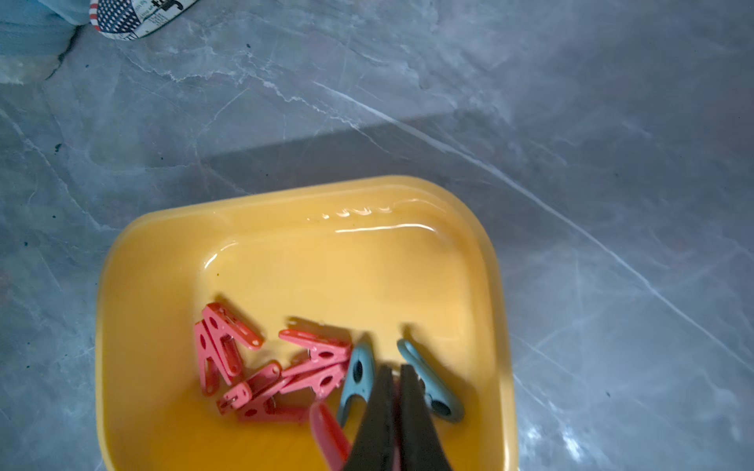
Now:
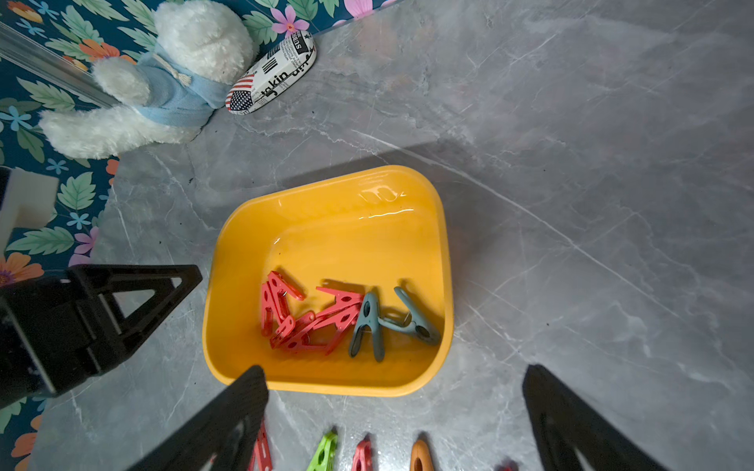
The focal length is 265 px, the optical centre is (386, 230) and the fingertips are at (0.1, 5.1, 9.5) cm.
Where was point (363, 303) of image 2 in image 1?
[352, 362]
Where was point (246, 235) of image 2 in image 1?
[159, 255]
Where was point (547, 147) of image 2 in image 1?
[622, 138]
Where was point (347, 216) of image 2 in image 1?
[320, 227]
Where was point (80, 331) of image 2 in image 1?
out of view
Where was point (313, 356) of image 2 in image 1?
[282, 425]
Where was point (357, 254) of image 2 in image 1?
[338, 283]
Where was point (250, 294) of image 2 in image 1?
[179, 336]
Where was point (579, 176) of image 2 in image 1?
[666, 188]
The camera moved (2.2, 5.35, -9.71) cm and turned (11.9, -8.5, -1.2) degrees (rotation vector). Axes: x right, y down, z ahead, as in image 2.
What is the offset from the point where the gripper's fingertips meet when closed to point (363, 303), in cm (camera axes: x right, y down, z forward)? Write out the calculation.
Same point in image 1: (352, 362)
Lens distortion: small
With the camera's turn undone = (352, 362) rotated by (-11.9, 8.5, 1.2) degrees = (386, 438)
Disparity in y = 438 - 303 = 135 px
Pixels from centre = 438 - 230 = 208 px
Depth = (focal length · move down - pixels from centre · move ahead) / disparity = (265 · 5.35 - 208 · (-9.71)) / 135 = (1417.75 - (-2019.68)) / 135 = 3437.43 / 135 = 25.5 cm
Right of the camera ≈ -2.2 cm
Down from the camera ≈ 6.6 cm
From the fingertips = (right, down, depth) - fingertips = (-2.2, 6.6, 25.5) - (0.1, 5.1, 9.5) = (-2.3, 1.5, 16.0) cm
Would closing now pinch that exact spot? no
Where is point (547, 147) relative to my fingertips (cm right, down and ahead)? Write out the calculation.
Same point in image 1: (622, 138)
Lens distortion: small
With the camera's turn undone = (622, 138) rotated by (-11.9, 8.5, 1.2) degrees = (690, 193)
Disparity in x = 690 - 547 = 143 px
Pixels from centre = 690 - 386 = 304 px
Depth = (focal length · move right - pixels from centre · move ahead) / disparity = (265 · 2.2 - 304 · (-9.71)) / 143 = (583 - (-2951.84)) / 143 = 3534.84 / 143 = 24.7 cm
Right of the camera ≈ 15.0 cm
Down from the camera ≈ -7.2 cm
From the fingertips = (right, down, depth) - fingertips = (15.0, -7.2, 24.7) - (0.1, 5.1, 9.5) = (14.9, -12.3, 15.2) cm
Would closing now pinch that exact spot? no
